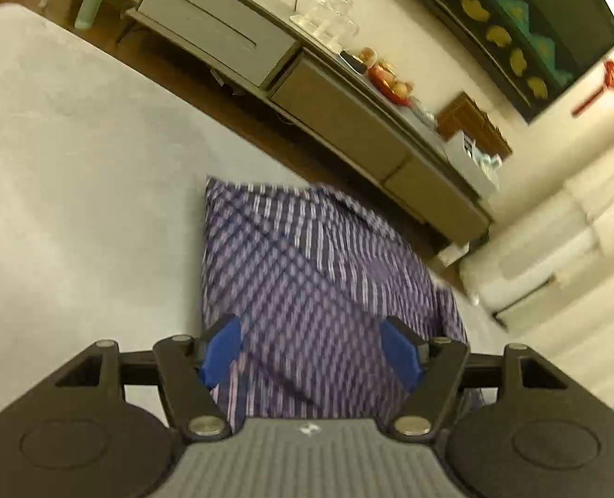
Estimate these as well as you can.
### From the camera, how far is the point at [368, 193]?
154.1 centimeters

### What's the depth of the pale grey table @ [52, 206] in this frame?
19.2 centimeters

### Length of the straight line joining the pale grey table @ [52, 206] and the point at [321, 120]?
109.7 centimeters

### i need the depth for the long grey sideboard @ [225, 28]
98.3 centimeters

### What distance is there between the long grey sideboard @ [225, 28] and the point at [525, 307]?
192.0 centimeters

